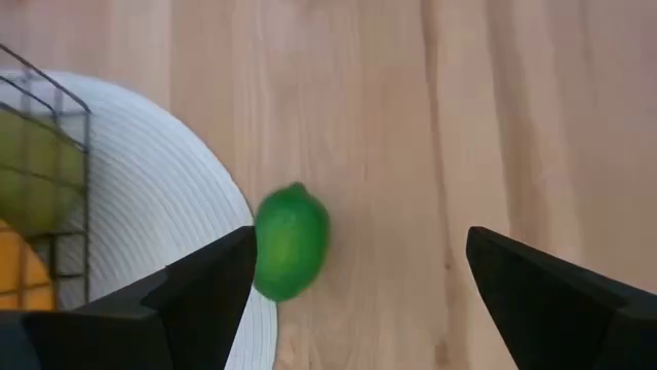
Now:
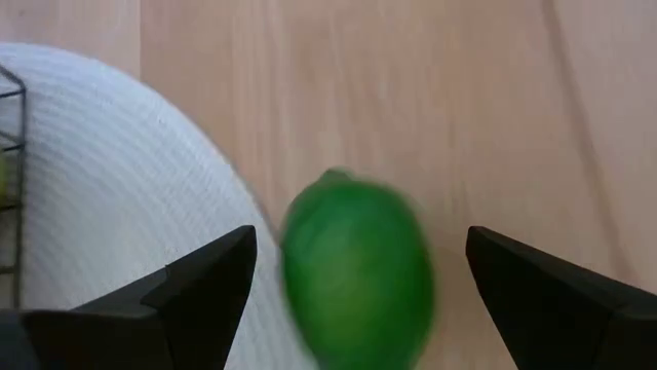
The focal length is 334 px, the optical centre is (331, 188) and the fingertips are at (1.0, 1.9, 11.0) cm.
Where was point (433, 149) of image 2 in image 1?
[354, 176]
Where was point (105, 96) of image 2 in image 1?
[144, 120]
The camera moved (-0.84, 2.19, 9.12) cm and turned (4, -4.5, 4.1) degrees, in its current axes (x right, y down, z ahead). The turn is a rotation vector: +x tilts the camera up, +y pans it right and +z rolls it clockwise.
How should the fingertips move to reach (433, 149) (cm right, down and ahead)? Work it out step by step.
Match in image 1: (354, 176)
Lens distortion: small
With the camera's turn undone = (354, 176) rotated by (-4, 4.5, -4.1) degrees = (380, 197)
Disparity in x = 380 − 433 = -53 px
Pixels from centre = 380 − 331 = 49 px
Depth = (focal length × move right − pixels from centre × move ahead) / disparity = (334 × (-0.84) − 49 × 9.12) / (-53) = (-280.56 − 446.88) / (-53) = -727.44 / (-53) = 13.7 cm
Right of the camera = (x − centre x) × depth / focal length = (433 − 331) × 13.7 / 334 = 4.2 cm
Down from the camera = (y − centre y) × depth / focal length = (149 − 188) × 13.7 / 334 = -1.6 cm
From the fingertips = (right, down, depth) − fingertips = (4.2, -1.6, 13.7) − (1.0, 1.9, 11.0) = (3.2, -3.5, 2.7) cm
Between the fingers? no
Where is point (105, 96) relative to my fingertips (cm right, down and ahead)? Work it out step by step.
Match in image 1: (144, 120)
Lens distortion: small
With the camera's turn undone = (144, 120) rotated by (-4, 4.5, -4.1) degrees = (175, 158)
Disparity in x = 175 − 105 = 70 px
Pixels from centre = 175 − 331 = -156 px
Depth = (focal length × move right − pixels from centre × move ahead) / disparity = (334 × (-0.84) − (-156) × 9.12) / 70 = (-280.56 − (-1422.72)) / 70 = 1142.16 / 70 = 16.3 cm
Right of the camera ≈ -11.2 cm
Down from the camera ≈ -4.6 cm
From the fingertips = (right, down, depth) − fingertips = (-11.2, -4.6, 16.3) − (1.0, 1.9, 11.0) = (-12.2, -6.5, 5.3) cm
Between the fingers? no
